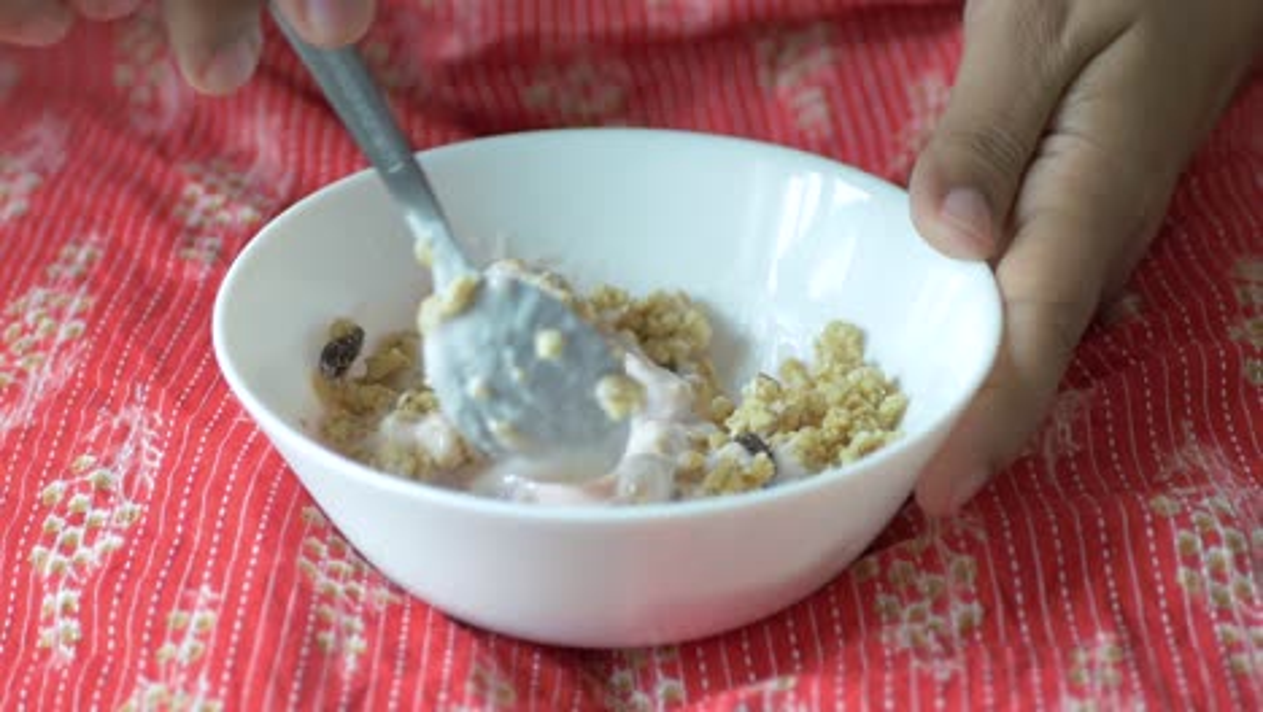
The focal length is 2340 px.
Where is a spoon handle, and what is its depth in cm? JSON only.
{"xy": [381, 146], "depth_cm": 46.7}
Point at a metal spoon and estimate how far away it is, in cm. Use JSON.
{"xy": [495, 319], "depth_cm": 44.2}
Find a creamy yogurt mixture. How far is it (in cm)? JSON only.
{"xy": [659, 413], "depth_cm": 48.5}
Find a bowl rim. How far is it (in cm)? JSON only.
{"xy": [578, 511], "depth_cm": 41.1}
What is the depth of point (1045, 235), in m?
0.50
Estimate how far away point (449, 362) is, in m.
0.45
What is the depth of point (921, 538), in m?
0.47
